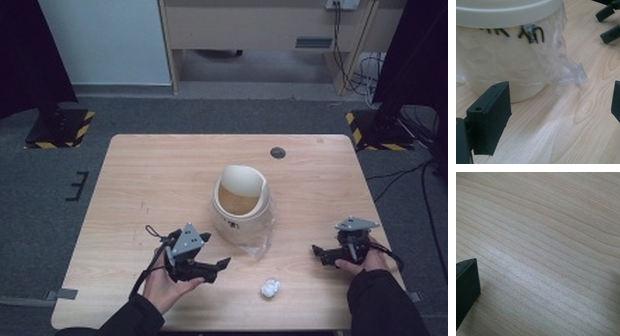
**Question:** From where the camera stands, is the bin at pixel (493, 43) or point (615, 62) closer?
1. point (615, 62)
2. the bin at pixel (493, 43)
**Answer:** 2

**Question:** Calculate the distance from the bin at pixel (493, 43) to point (615, 62).
1. 9.1 inches
2. 4.5 inches
**Answer:** 1

**Question:** How far from the camera would you say point (577, 29) is?
1. 7.4 inches
2. 13.4 inches
**Answer:** 2

**Question:** Distance of point (515, 23) from the lens?
1. 8.3 inches
2. 4.5 inches
3. 2.5 inches
4. 1.4 inches
**Answer:** 2

**Question:** distance camera point (481, 146)
1. 2.7 inches
2. 1.9 inches
3. 1.0 inches
4. 1.4 inches
**Answer:** 1

**Question:** From where this photo was taken, how far away is point (470, 118)?
1. 1.2 inches
2. 2.6 inches
**Answer:** 2

**Question:** How far is point (556, 54) from where the picture was taken?
1. 14.2 inches
2. 3.0 inches
3. 6.5 inches
4. 1.4 inches
**Answer:** 3

